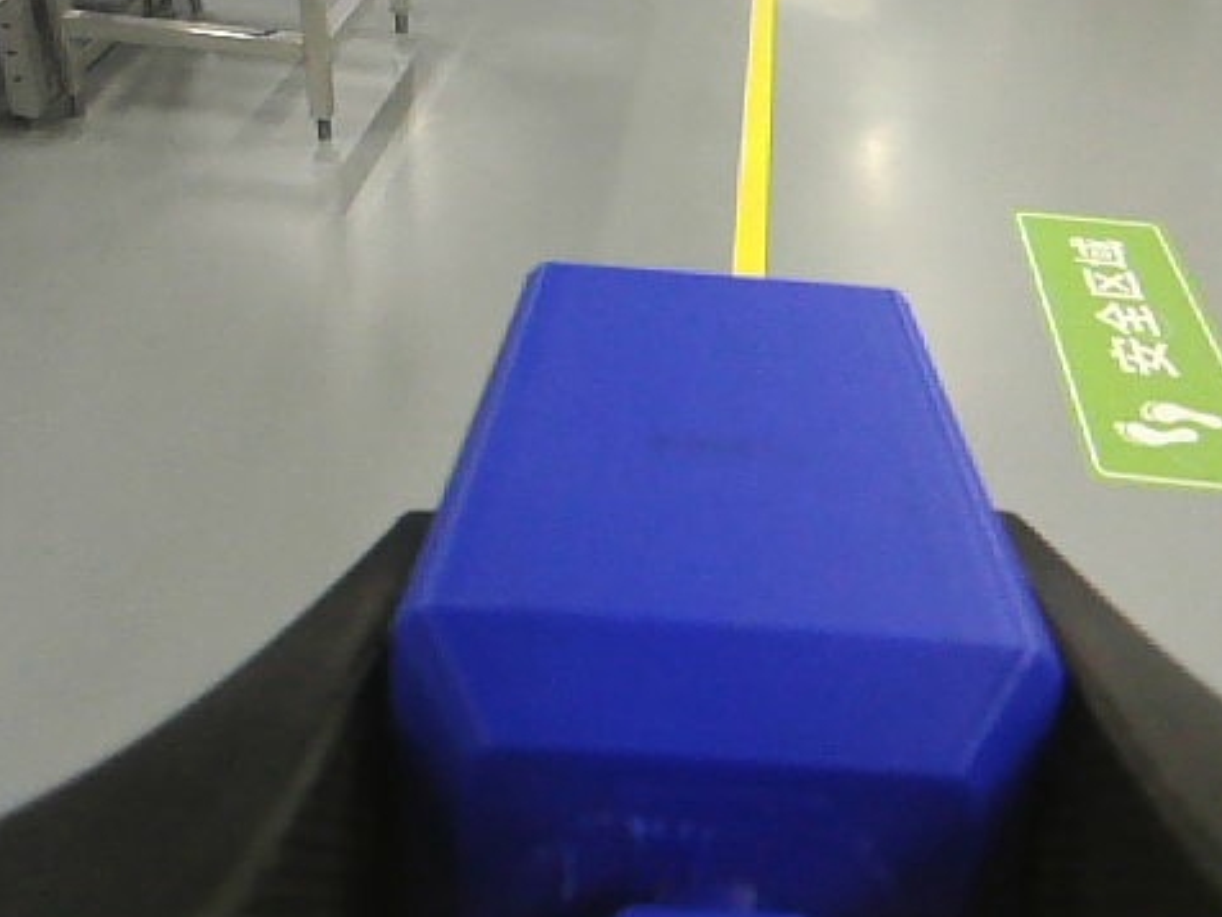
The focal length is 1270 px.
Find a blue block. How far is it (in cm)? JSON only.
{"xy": [717, 486], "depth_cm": 10.6}
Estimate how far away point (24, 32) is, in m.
2.235
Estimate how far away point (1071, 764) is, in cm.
8.6
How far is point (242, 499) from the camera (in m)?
1.545
